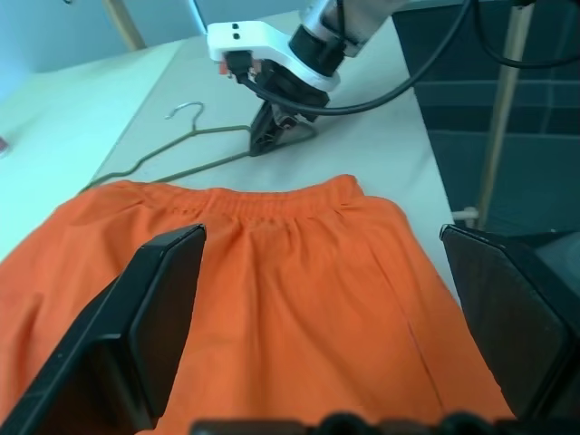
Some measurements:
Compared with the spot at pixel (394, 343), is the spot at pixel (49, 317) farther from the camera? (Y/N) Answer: Y.
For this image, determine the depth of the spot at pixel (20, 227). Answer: 15.6 in.
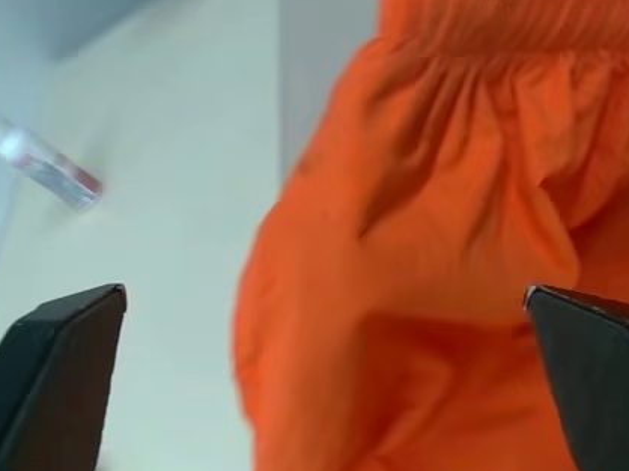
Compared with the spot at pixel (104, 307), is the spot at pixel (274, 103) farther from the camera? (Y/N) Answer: Y.
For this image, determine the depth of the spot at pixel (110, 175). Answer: 22.9 in.
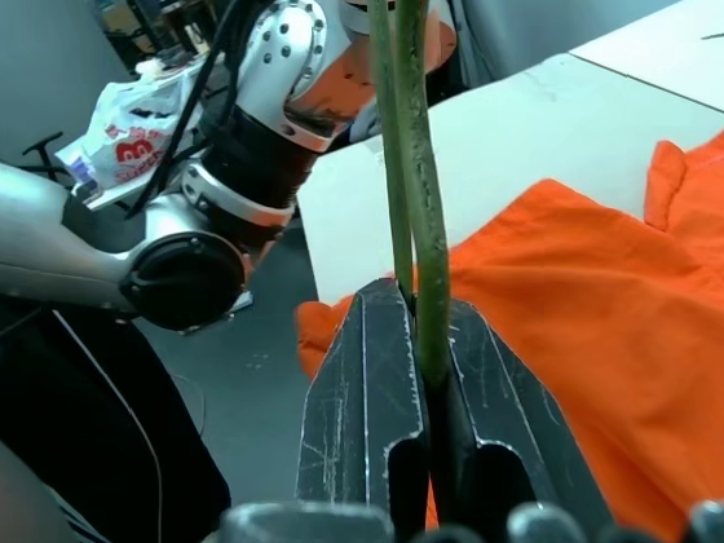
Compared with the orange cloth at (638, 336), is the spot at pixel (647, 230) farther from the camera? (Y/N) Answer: Y.
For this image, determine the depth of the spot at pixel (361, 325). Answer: 2.9 in.
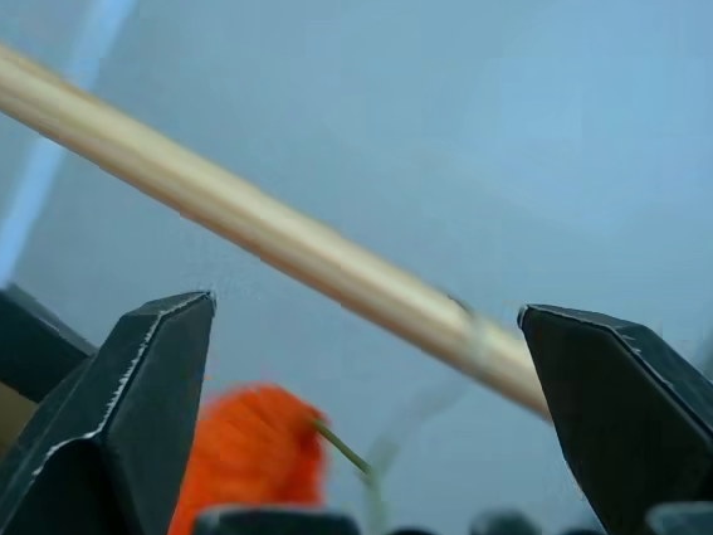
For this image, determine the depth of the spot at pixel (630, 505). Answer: 2.8 in.
